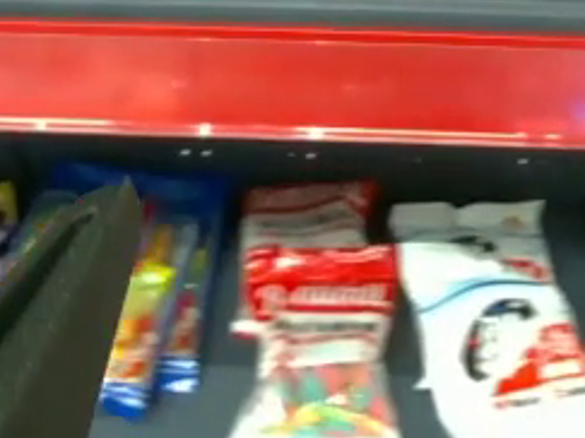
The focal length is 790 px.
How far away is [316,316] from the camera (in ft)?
1.91

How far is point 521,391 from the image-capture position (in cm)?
52.0

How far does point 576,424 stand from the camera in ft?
1.66

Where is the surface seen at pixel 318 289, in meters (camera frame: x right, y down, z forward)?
(0.023, 0.054, 0.595)

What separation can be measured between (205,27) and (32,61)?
6.1cm

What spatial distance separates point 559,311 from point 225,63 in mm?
356

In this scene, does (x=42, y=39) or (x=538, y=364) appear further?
(x=538, y=364)

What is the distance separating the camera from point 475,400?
0.53 metres

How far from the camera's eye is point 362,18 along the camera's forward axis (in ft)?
0.88

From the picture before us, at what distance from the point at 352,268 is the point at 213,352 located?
4.78 inches

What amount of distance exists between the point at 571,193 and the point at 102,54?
49.1cm

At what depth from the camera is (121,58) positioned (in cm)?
28.1

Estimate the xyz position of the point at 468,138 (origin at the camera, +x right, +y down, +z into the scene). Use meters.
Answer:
(0.062, -0.028, 0.272)

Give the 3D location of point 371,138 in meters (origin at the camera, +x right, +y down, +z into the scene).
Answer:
(0.029, -0.027, 0.277)

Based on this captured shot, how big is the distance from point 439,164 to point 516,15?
0.41m

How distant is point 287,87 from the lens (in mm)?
275

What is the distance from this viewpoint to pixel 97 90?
0.29 m

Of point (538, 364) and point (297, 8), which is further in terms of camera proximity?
point (538, 364)

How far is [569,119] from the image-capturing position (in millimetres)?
264

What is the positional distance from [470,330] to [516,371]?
42 mm
